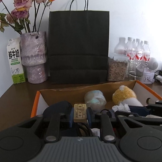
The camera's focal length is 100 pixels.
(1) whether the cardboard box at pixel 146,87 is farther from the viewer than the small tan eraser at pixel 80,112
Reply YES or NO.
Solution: YES
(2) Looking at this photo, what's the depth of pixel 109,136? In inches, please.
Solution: 2.3 inches
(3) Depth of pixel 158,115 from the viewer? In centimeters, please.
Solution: 12.8 centimeters
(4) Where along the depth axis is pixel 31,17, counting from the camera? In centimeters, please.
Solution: 38.7 centimeters
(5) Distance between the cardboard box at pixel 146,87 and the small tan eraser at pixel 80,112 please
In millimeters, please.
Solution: 254 millimeters
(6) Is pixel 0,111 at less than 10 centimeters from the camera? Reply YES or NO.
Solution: NO
